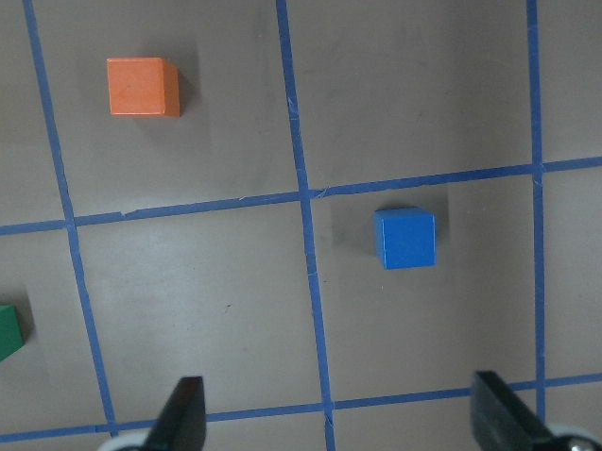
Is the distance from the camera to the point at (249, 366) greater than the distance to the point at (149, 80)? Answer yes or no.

yes

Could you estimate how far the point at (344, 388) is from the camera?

It's about 48.4 cm away.

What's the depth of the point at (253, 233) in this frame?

45.5 cm.

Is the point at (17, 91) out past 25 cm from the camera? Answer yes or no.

yes

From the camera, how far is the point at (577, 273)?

It's roughly 45.5 cm from the lens.

